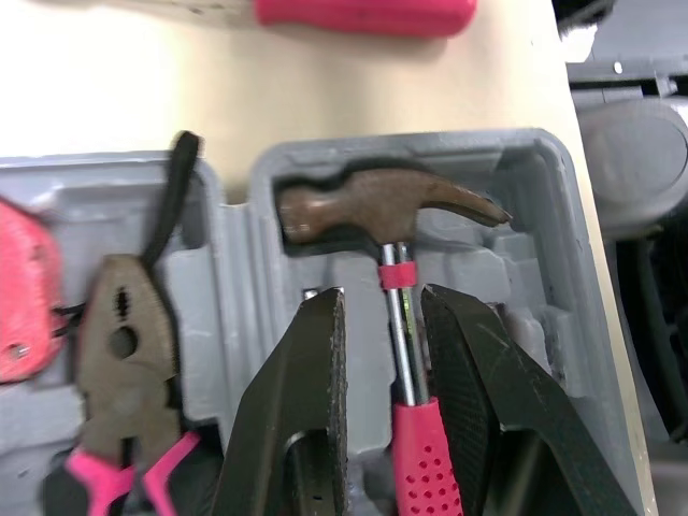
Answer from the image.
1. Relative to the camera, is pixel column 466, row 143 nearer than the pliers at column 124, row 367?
no
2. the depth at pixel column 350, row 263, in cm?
14.4 centimetres
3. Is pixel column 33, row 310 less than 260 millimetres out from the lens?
yes
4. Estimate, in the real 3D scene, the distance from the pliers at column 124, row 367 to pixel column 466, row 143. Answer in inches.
5.2 inches
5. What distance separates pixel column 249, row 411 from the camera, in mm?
62 millimetres
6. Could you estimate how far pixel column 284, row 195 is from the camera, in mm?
139 millimetres
